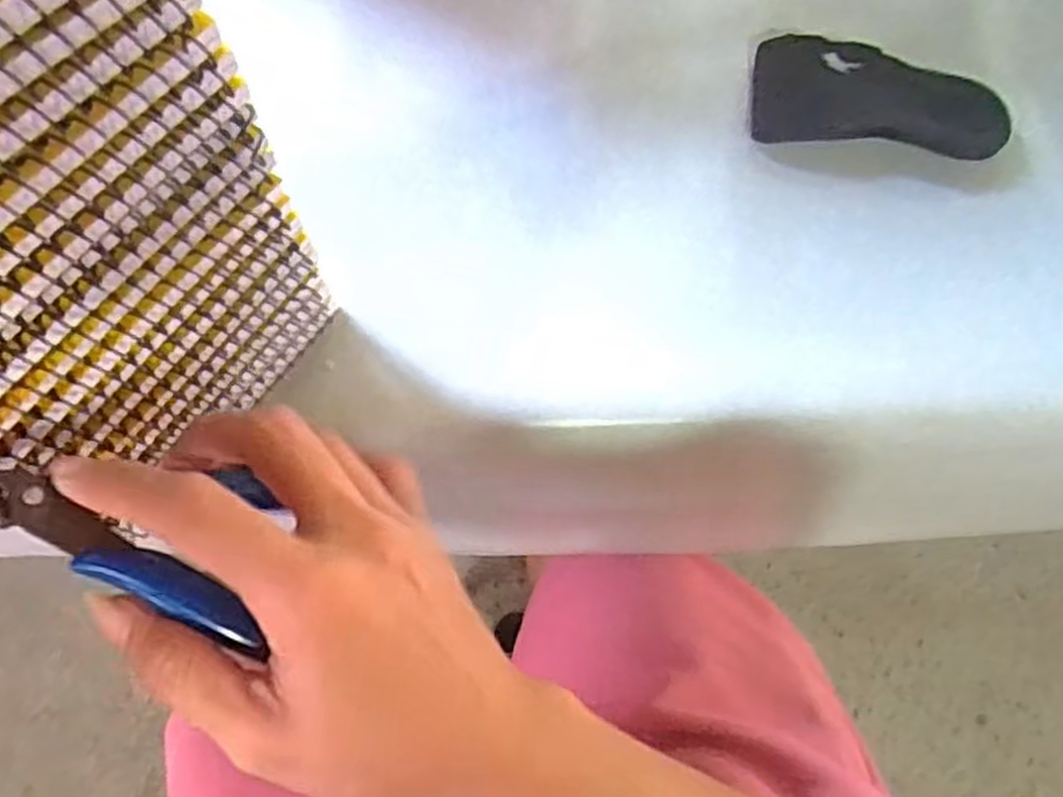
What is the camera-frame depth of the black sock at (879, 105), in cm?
38.8
